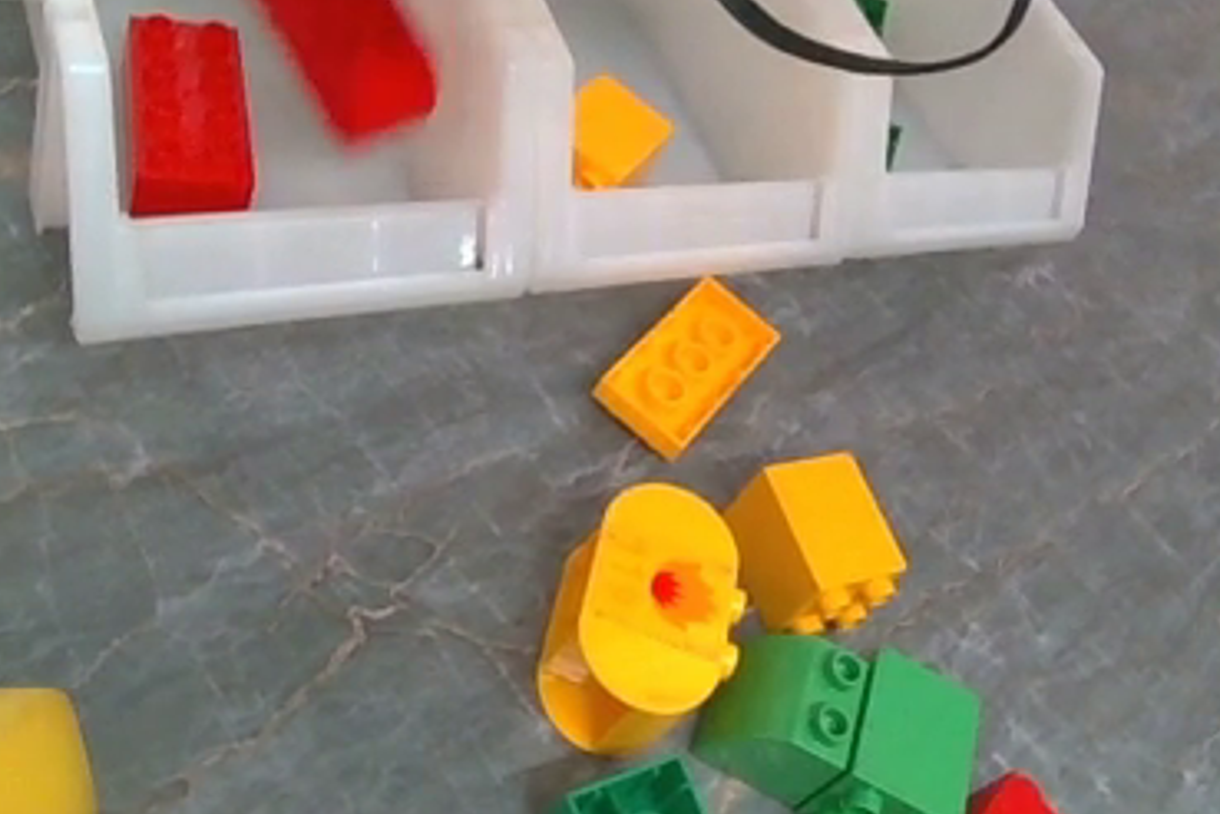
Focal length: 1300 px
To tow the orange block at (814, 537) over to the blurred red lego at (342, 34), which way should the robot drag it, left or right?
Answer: Left
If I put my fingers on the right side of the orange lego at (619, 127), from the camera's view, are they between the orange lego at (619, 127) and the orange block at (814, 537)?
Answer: Yes
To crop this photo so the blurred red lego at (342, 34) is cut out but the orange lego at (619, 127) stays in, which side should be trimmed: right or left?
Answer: Left
